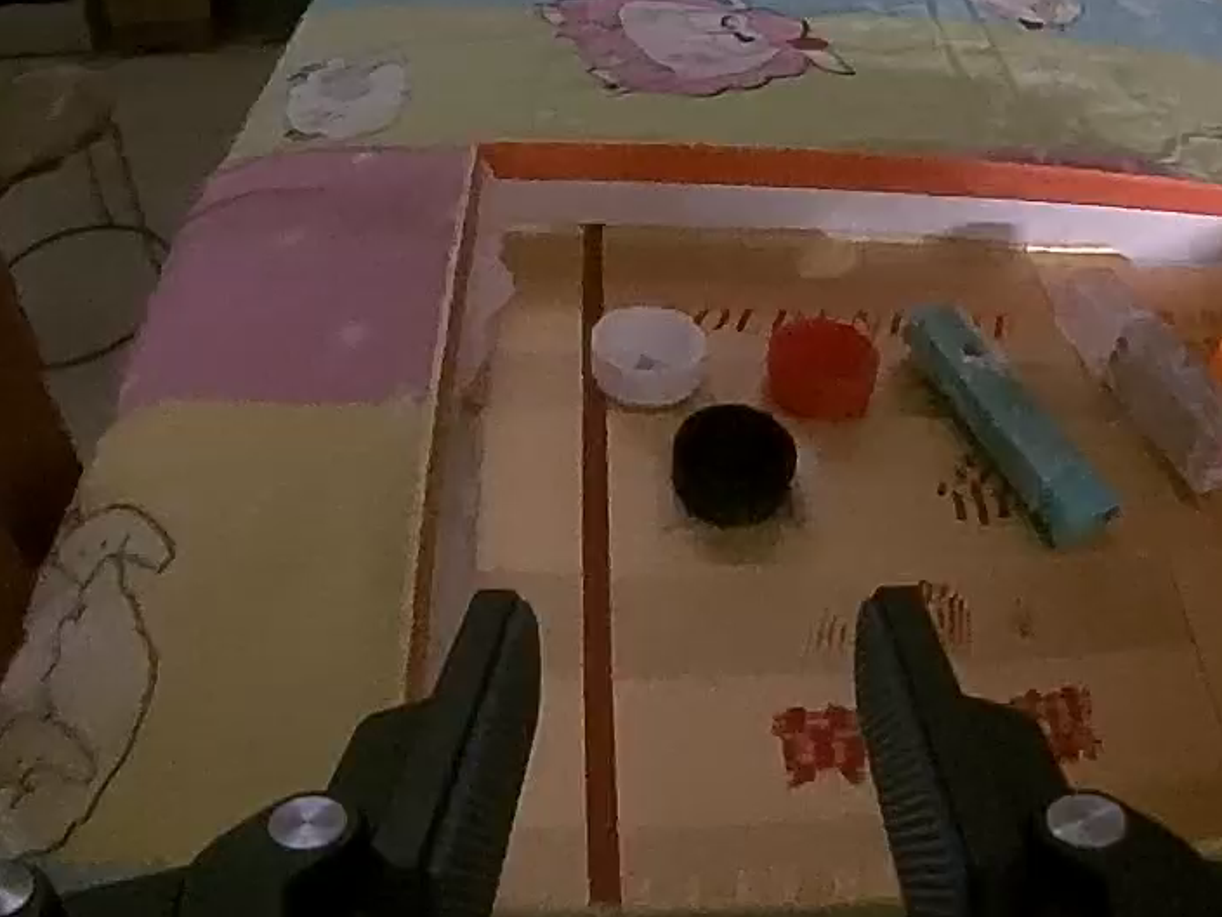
Which side of the teal tube is the black cap near <736, 462> on in the image, left or right?
=> left
How far should the black cap near <736, 462> move left/right, up/down and forward/back, in the camera's frame, to reach where the cartoon-print cloth near <302, 502> is? In mm, please. Use signs: + is right and up and forward.
=> -107, -11, -6
Would the robot find the red cap near <823, 369> too wide for its fingers, which open to 70 millimetres?
=> no
In the camera view, which way is the white cap near <650, 355> from the teal tube: left or right?
=> left
Going by the picture alone, is the cartoon-print cloth near <302, 502> up or down from the white cap near <650, 355>? One word.
=> down
Which direction, right or left, gets the cartoon-print cloth near <302, 502> over to the red cap near <823, 369>?
=> right
